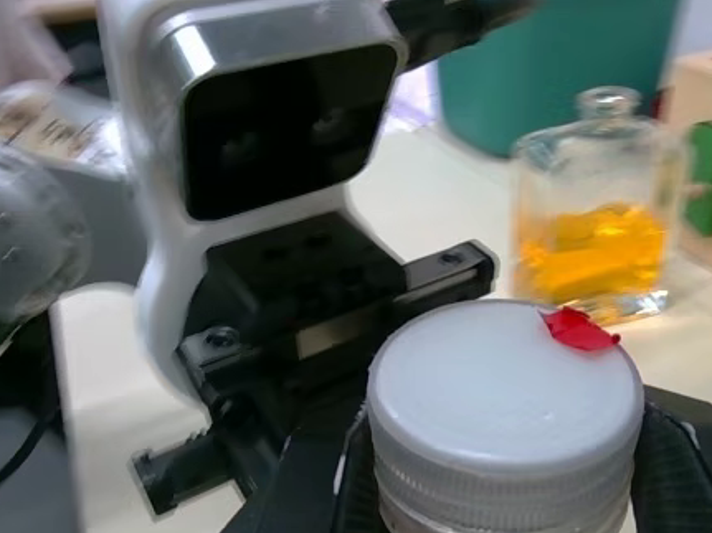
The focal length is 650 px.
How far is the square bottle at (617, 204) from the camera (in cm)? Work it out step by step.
Physical size ≈ 10.3 cm
Edge pixels: (512, 204), (679, 204)
Size in the image = 679 − 512 = 167 px
Depth = focal length × physical size / size in the image = 650 × 10.3 / 167 = 40.1 cm
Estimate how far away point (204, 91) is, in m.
0.10
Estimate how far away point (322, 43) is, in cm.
10.6
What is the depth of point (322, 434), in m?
0.08
